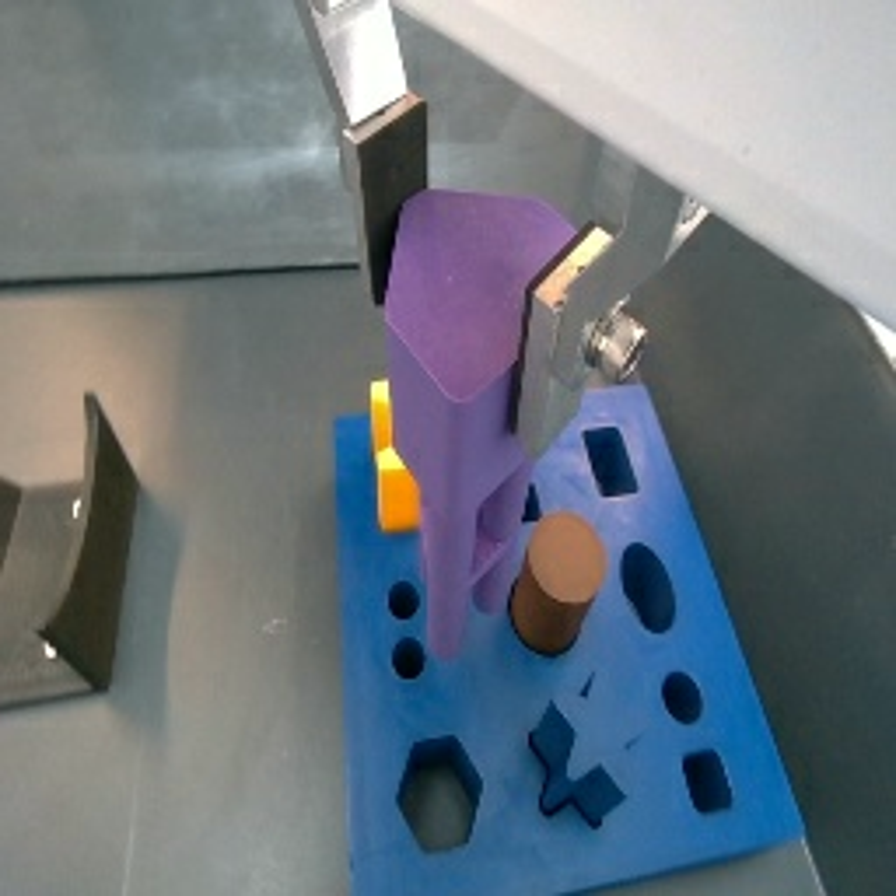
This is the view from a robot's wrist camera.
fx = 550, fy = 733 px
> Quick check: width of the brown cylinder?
1.4 inches
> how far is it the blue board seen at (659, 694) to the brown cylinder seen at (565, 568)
3.4 inches
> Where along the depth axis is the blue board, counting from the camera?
12.0 inches
